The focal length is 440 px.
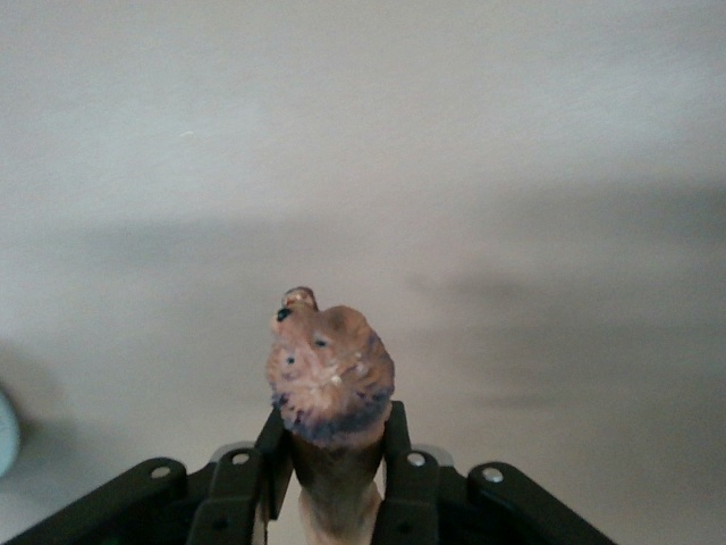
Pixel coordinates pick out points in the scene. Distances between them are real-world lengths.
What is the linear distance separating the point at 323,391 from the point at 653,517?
0.29m

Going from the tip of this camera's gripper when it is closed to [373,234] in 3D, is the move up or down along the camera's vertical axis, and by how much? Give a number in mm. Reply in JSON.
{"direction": "up", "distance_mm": 88}

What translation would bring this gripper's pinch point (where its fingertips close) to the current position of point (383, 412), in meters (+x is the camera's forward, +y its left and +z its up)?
(-0.047, -0.015, 0.026)

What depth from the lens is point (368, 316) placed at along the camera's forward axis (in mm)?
277

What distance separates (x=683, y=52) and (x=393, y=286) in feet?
0.63

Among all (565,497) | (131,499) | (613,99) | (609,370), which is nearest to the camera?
(131,499)

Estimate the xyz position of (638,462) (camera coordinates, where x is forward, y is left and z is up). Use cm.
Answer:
(27.4, -17.1, -11.6)

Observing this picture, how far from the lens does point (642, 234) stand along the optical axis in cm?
24.2

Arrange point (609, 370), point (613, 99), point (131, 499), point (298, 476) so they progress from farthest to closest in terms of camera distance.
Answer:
1. point (609, 370)
2. point (613, 99)
3. point (298, 476)
4. point (131, 499)

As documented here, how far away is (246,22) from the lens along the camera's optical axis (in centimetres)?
24.6

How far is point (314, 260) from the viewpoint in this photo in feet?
0.90

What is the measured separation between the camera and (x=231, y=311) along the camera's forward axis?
0.29 m

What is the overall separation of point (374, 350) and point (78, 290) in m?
0.28

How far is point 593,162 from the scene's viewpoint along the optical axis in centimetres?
23.7

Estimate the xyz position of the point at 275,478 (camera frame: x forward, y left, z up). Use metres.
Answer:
(0.127, 0.026, -0.058)

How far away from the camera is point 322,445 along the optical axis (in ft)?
0.36

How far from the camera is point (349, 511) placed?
0.13 m

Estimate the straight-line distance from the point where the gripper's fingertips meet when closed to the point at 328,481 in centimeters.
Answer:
4.2

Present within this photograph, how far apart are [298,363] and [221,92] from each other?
0.21 metres

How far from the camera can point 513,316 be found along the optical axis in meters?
0.26

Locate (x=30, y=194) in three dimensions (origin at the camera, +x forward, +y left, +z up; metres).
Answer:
(0.291, 0.225, 0.055)

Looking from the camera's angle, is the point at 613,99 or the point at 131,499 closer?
the point at 131,499

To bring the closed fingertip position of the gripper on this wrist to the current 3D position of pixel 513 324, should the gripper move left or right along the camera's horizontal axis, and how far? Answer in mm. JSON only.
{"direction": "right", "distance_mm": 99}

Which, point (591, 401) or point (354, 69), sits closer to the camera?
point (354, 69)

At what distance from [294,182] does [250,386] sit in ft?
0.47

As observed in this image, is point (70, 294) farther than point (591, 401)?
Yes

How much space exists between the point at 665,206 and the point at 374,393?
0.21 m
